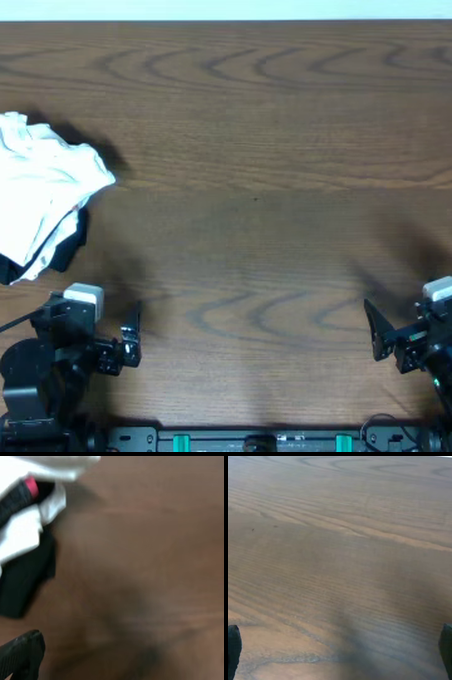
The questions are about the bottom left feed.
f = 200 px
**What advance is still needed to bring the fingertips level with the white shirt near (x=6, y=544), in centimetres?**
8.7 centimetres

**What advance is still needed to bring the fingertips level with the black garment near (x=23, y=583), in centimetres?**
9.5 centimetres

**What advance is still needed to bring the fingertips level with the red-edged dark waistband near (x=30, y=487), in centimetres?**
10.6 centimetres

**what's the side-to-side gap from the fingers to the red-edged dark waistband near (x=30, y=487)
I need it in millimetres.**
left 89 millimetres

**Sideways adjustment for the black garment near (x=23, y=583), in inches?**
left 4.4 inches

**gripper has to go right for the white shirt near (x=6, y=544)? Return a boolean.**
false

